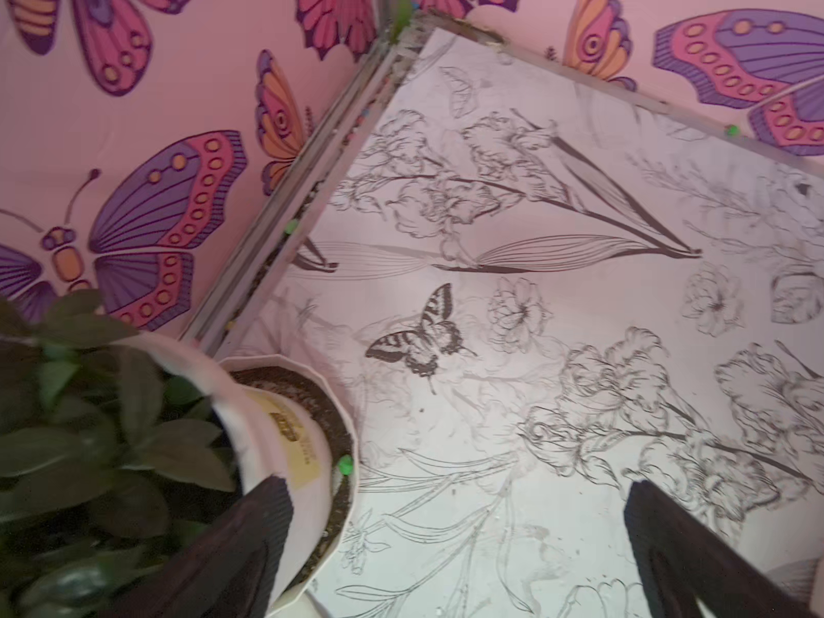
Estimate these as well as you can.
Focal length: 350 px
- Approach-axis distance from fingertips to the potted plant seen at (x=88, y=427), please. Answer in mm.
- 21 millimeters
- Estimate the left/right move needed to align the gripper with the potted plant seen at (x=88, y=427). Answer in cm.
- left by 12.1 centimeters
